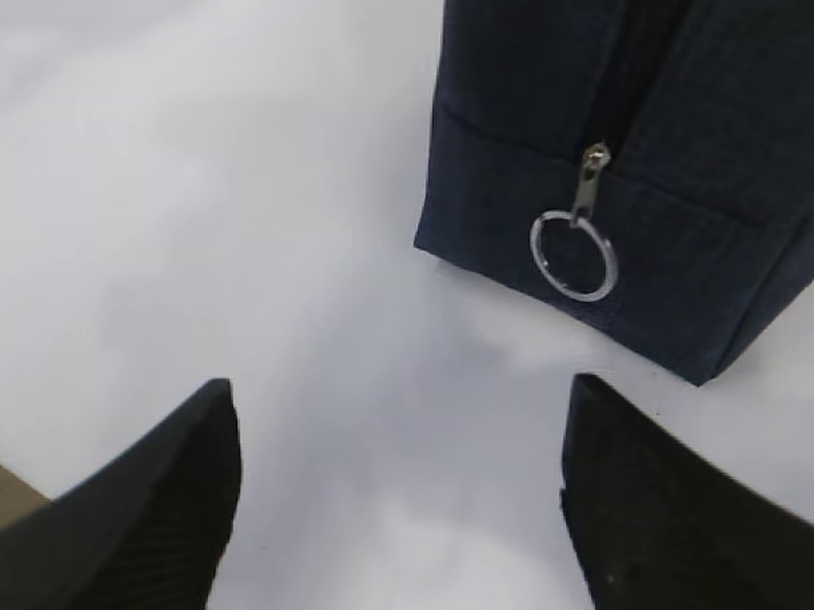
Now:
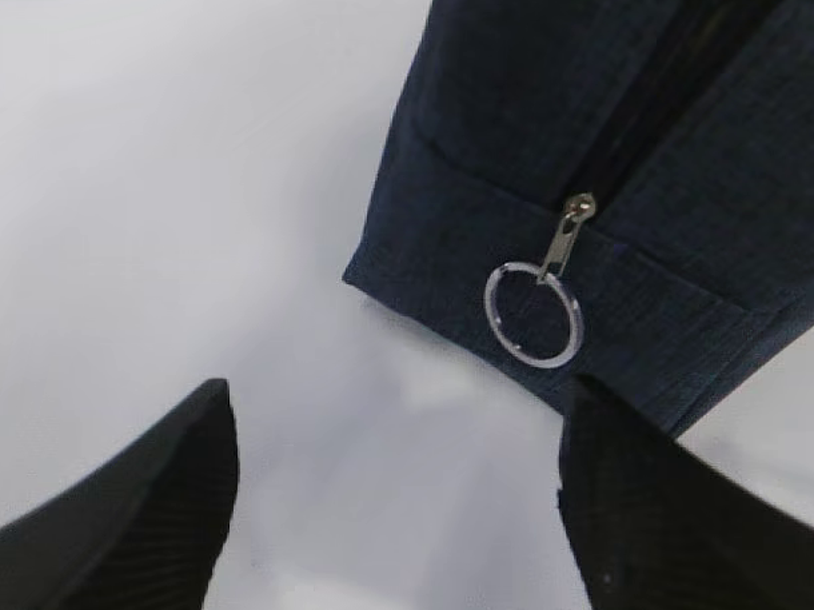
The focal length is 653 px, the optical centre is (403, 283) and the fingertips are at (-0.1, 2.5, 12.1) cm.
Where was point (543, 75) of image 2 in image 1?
[541, 48]
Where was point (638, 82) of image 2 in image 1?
[621, 42]
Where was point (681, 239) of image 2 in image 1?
[688, 172]
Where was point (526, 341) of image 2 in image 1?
[575, 279]
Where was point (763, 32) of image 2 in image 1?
out of view
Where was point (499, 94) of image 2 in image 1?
[508, 69]
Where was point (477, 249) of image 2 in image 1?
[517, 204]
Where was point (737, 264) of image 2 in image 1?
[742, 188]
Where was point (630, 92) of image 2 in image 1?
[616, 52]
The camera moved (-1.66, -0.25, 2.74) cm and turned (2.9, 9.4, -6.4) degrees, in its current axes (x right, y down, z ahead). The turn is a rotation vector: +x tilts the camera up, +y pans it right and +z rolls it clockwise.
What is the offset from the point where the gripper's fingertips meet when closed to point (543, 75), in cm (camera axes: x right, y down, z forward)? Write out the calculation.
Same point in image 1: (541, 48)
Lens distortion: small
Without the rotation = (541, 48) rotated by (-2.9, -9.4, 6.4) degrees = (453, 100)
Parallax in x = 453 - 543 = -90 px
Pixels from centre = 453 - 403 = 50 px
Depth = (focal length * move right - pixels from centre * move ahead) / parallax = (653 * (-1.66) - 50 * 2.74) / (-90) = (-1083.98 - 137) / (-90) = -1220.98 / (-90) = 13.6 cm
Right of the camera = (x - centre x) * depth / focal length = (543 - 403) * 13.6 / 653 = 2.9 cm
Down from the camera = (y - centre y) * depth / focal length = (75 - 283) * 13.6 / 653 = -4.3 cm
From the fingertips = (right, down, depth) - fingertips = (2.9, -4.3, 13.6) - (-0.1, 2.5, 12.1) = (3.0, -6.8, 1.5) cm
Between the fingers? no
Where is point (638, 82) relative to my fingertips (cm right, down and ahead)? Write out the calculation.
Same point in image 1: (621, 42)
Lens distortion: small
Without the rotation = (621, 42) rotated by (-2.9, -9.4, 6.4) degrees = (527, 106)
Parallax in x = 527 - 638 = -111 px
Pixels from centre = 527 - 403 = 124 px
Depth = (focal length * move right - pixels from centre * move ahead) / parallax = (653 * (-1.66) - 124 * 2.74) / (-111) = (-1083.98 - 339.76) / (-111) = -1423.74 / (-111) = 12.8 cm
Right of the camera = (x - centre x) * depth / focal length = (638 - 403) * 12.8 / 653 = 4.6 cm
Down from the camera = (y - centre y) * depth / focal length = (82 - 283) * 12.8 / 653 = -3.9 cm
From the fingertips = (right, down, depth) - fingertips = (4.6, -3.9, 12.8) - (-0.1, 2.5, 12.1) = (4.7, -6.4, 0.7) cm
Between the fingers? no
